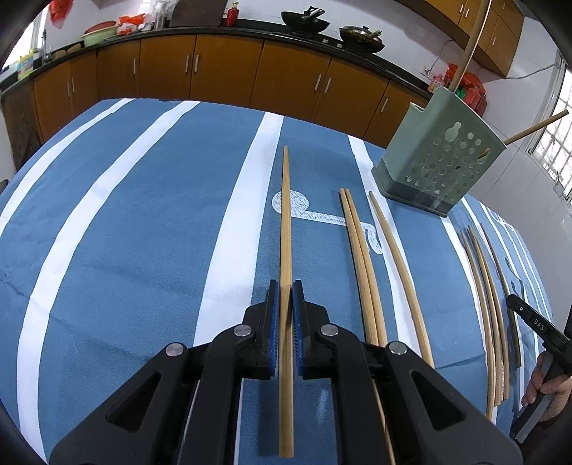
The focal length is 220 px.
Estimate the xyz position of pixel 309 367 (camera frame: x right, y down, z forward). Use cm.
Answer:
(0.8, 4.3, 6.0)

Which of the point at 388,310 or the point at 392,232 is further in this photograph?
the point at 392,232

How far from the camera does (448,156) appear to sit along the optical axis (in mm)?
181

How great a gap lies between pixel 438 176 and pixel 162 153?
299 millimetres

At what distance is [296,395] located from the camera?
9.3cm

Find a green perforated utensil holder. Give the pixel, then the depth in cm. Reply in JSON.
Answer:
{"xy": [433, 161], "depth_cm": 19.0}

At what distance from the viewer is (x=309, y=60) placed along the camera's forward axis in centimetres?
93.3

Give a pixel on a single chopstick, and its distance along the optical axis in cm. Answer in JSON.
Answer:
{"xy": [404, 275], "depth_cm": 16.2}

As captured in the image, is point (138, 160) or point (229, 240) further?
point (138, 160)

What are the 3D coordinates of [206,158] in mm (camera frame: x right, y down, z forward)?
(-76, -70, 194)

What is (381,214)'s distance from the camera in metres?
0.20

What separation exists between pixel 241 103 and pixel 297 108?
0.33 meters

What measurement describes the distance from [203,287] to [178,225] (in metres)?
0.05

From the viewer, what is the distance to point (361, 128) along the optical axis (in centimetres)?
126.1

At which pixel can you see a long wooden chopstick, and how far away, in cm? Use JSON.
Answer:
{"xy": [286, 215], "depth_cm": 16.8}

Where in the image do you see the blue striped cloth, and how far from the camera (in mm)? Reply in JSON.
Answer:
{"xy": [143, 251], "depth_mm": 120}

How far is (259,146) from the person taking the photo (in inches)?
9.00

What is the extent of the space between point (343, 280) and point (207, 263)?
9.1 centimetres

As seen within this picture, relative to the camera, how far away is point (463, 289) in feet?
0.58

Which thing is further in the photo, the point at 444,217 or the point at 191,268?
the point at 444,217

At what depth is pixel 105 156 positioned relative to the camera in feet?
0.53
